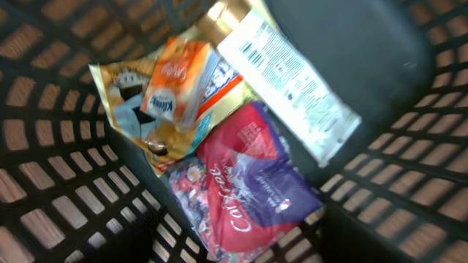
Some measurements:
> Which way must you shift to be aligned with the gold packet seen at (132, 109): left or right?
left
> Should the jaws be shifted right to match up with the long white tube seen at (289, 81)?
Yes
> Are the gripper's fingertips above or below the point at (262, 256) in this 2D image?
Above
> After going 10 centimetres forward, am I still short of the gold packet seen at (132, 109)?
Yes
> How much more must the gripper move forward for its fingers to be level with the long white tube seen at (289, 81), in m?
0.162
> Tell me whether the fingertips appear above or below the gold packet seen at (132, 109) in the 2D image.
Below
